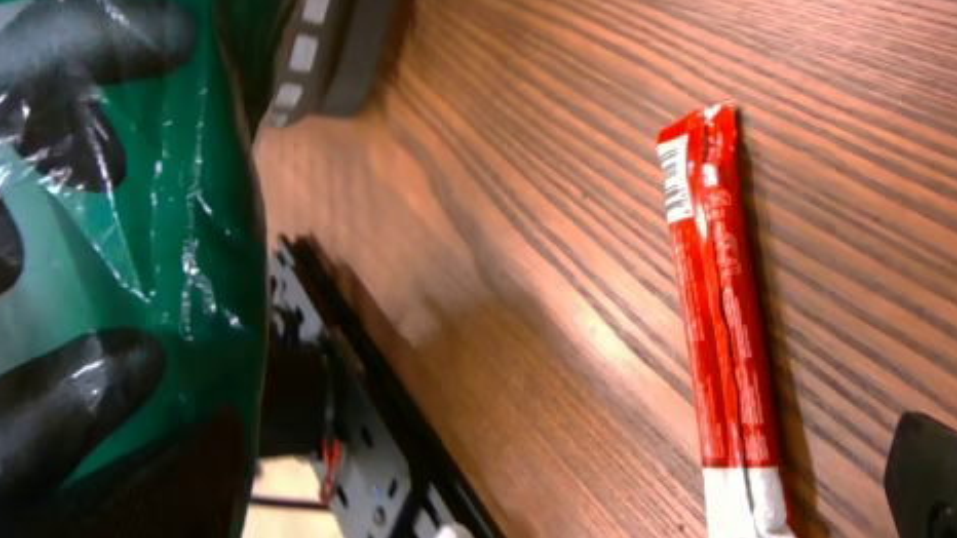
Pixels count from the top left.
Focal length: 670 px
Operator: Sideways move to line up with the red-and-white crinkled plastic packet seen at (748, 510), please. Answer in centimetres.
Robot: Right: 5.4 centimetres.
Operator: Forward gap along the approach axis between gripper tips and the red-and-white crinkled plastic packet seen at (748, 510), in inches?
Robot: 2.7 inches.
